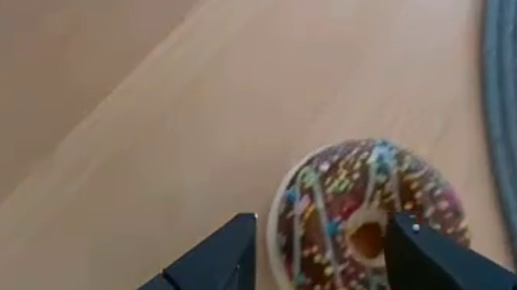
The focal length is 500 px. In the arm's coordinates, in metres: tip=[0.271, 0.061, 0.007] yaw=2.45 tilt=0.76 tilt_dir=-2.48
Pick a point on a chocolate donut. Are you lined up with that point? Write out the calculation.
Chocolate donut: at (360, 180)
Spot straight below the gripper: (299, 243)
Error right in the image ≈ 0.015 m
Error up in the image ≈ 0.015 m
Image right, in the arm's axes = (cos(yaw), sin(yaw)) = (cos(2.45), sin(2.45)) = (-0.770, 0.638)
Image up, in the arm's axes = (-sin(yaw), cos(yaw)) = (-0.638, -0.770)
Move = error right × image right + error up × image up = 0.015 × (-0.770, 0.638) + 0.015 × (-0.638, -0.770) = (-0.021, -0.002) m
Target = tip + move = (0.271, 0.061) + (-0.021, -0.002) = (0.250, 0.059) m
Length of the move = √((-0.021)² + (-0.002)²) = 0.021 m
Lined up (within 0.02 m)? 0.021 ≥ 0.02, so no
